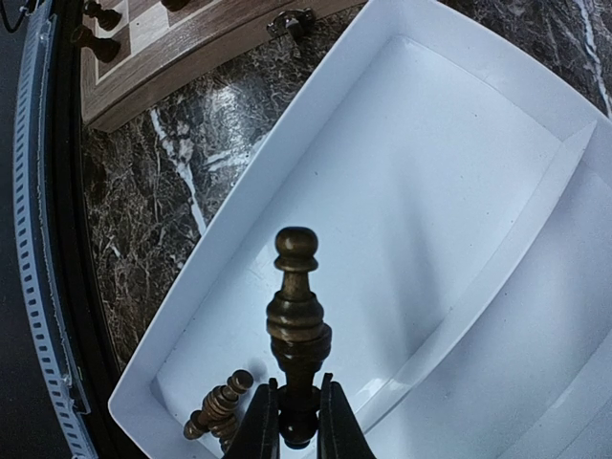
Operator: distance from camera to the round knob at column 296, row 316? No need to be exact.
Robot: 3 inches from the camera.
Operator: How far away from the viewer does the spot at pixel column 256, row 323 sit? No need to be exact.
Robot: The depth is 6 inches.
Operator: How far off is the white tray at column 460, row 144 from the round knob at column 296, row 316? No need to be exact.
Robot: It's about 4 inches.
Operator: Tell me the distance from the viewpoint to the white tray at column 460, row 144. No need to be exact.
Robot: I'd say 5 inches.
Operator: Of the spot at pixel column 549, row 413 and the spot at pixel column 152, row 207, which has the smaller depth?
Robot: The spot at pixel column 549, row 413 is closest.
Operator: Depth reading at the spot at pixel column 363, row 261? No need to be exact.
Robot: Estimated at 6 inches.
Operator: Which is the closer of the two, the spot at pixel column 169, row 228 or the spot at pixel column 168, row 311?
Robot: The spot at pixel column 168, row 311 is closer to the camera.
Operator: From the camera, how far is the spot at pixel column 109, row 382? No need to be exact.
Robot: I'd say 8 inches.
